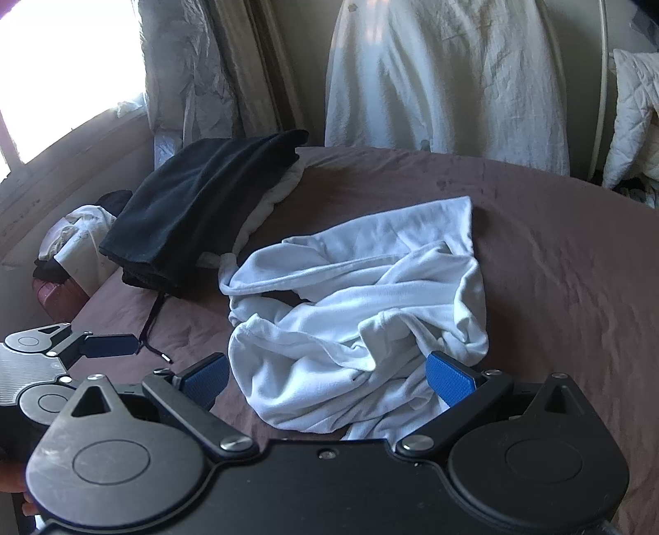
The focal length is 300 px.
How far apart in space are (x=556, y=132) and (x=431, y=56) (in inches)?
15.79

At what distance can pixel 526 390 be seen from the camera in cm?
7.6

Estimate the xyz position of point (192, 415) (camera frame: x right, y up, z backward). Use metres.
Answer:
(-0.034, -0.034, -0.064)

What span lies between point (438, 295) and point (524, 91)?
2.271 feet

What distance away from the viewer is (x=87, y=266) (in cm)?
59.2

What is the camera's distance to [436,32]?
1.918 feet

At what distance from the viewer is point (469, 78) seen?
2.084 feet

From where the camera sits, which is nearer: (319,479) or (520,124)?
(319,479)

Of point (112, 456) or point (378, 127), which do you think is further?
point (378, 127)

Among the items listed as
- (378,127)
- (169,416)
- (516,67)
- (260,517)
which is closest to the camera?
(260,517)

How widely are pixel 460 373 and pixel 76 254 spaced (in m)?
0.835

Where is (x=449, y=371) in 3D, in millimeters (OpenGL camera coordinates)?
(44, -34, -102)

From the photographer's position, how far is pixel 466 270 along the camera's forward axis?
1.156 ft

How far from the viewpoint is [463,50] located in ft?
1.950

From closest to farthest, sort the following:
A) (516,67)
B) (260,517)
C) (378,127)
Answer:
(260,517) < (516,67) < (378,127)

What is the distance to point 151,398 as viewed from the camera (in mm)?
72

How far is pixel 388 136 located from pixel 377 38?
12.55 inches

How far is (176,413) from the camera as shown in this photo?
0.208 feet

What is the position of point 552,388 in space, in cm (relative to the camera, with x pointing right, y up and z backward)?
(6.7, -3.3, -6.8)

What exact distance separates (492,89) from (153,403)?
92.6 centimetres

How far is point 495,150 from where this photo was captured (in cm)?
71.7

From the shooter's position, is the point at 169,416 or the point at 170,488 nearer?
the point at 170,488
